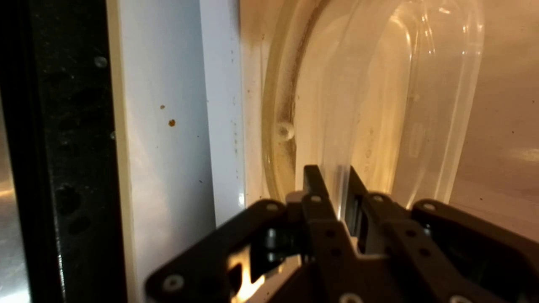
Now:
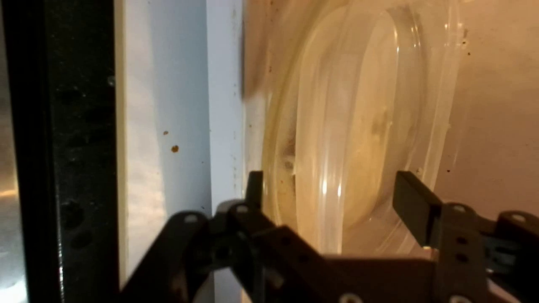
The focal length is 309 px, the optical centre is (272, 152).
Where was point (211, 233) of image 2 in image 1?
on the gripper
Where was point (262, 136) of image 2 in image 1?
[260, 101]
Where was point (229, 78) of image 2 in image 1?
[226, 46]
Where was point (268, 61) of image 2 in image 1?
[261, 27]
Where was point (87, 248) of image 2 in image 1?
[85, 233]
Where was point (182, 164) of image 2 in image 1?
[179, 138]
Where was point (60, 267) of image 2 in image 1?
[59, 255]
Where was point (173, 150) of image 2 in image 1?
[170, 124]
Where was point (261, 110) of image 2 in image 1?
[258, 75]
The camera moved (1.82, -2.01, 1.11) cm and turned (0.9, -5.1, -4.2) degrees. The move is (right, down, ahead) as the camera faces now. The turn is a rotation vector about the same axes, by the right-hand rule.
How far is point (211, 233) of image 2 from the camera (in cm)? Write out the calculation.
In image 1: it moves with the camera, so can't triangulate
Depth by eye ≈ 11.3 cm
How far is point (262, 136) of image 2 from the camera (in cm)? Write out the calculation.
In image 1: (260, 101)
Lens distortion: small
With the camera's turn undone = (260, 101) rotated by (-0.9, 5.1, 4.2) degrees = (291, 106)
Shift in y = 106 - 136 = -30 px
Pixels from centre = 106 - 152 = -46 px
Depth = (focal length * move down - pixels from centre * move ahead) / shift = (309 * (-2.01) - (-46) * 1.11) / (-30) = (-621.09 - (-51.06)) / (-30) = -570.03 / (-30) = 19.0 cm
